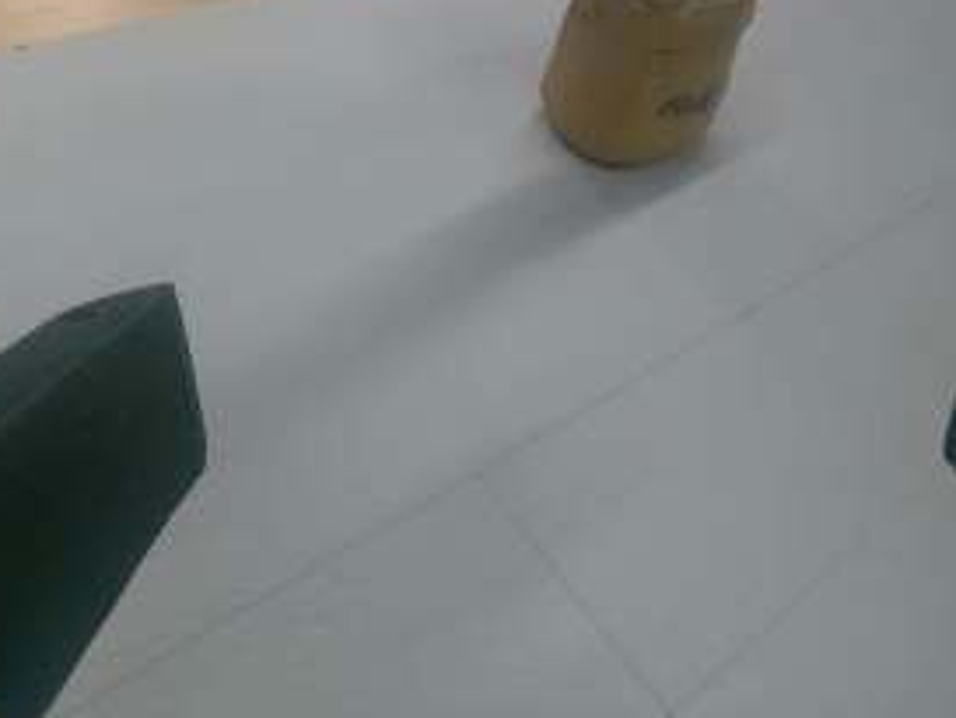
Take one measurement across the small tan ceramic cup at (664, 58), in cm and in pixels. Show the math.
Physical span ≈ 7.5 cm
Opposite edges: (564, 25), (727, 79)
Span in pixels = √((727 − 564)² + (79 − 25)²) = 172 px
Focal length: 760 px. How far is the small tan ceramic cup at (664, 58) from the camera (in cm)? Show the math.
Distance = focal length × physical span / span in pixels = 760 × 7.5 / 172 = 33.1 cm
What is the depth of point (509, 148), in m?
0.350
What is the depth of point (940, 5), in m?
0.498
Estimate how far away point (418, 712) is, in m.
0.202
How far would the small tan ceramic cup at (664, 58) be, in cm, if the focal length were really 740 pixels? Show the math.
Distance = focal length × physical span / span in pixels = 740 × 7.5 / 172 = 32.3 cm
